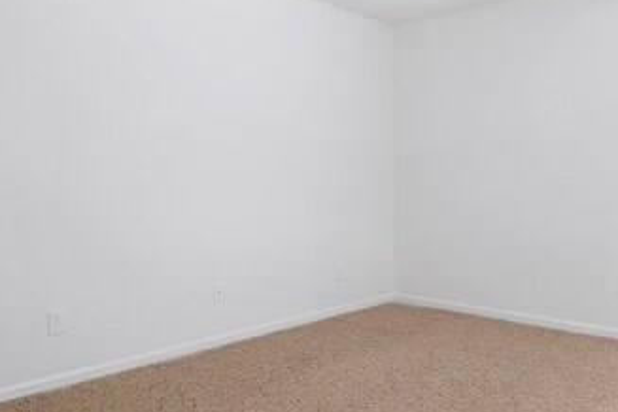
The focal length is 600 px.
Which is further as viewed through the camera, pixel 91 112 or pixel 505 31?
pixel 505 31

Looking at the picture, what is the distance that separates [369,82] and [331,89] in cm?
45

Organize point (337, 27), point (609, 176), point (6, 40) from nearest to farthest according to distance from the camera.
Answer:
point (6, 40), point (609, 176), point (337, 27)

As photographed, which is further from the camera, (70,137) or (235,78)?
(235,78)

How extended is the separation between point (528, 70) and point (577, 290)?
63.4 inches

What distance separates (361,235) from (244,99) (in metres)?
1.51

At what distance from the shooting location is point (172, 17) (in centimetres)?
370

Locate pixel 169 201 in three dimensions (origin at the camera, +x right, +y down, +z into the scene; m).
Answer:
(-0.80, -0.04, 3.72)

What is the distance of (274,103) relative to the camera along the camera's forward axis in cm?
426

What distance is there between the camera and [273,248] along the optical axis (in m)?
4.28

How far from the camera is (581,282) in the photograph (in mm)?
3897

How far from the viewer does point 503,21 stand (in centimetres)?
429

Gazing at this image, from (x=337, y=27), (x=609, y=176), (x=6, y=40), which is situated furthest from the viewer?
(x=337, y=27)

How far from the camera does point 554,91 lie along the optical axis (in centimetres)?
401

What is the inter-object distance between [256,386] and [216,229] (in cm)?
113

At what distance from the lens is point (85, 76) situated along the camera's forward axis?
3.37 meters

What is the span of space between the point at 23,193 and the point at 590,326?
3444mm

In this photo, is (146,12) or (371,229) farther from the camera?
(371,229)

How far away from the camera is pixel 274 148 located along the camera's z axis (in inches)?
168

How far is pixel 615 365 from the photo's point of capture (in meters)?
3.20

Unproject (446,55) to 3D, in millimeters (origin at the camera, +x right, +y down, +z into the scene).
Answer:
(1120, -1219, 4686)

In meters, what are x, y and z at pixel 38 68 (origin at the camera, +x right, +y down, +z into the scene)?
(-1.30, -0.69, 3.20)

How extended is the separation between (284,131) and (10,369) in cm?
213
